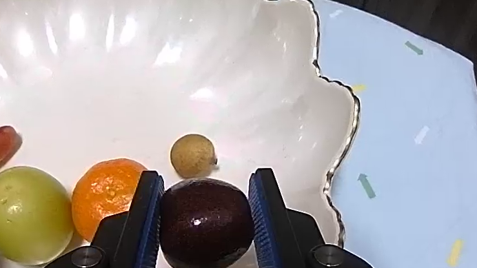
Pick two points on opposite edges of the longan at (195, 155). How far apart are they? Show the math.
Physical size ≈ 2.4 cm
Edges: (170, 158), (215, 154)
Size in pixels = √((215 - 170)² + (158 - 154)²) = 45 px
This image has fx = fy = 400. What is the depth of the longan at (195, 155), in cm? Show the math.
Distance = focal length · physical size / size in pixels = 400 · 2.4 / 45 = 21.3 cm
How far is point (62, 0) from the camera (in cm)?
26.7
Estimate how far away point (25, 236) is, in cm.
15.7
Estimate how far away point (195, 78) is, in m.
0.249
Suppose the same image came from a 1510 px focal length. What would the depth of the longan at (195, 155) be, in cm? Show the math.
Distance = focal length · physical size / size in pixels = 1510 · 2.4 / 45 = 80.5 cm
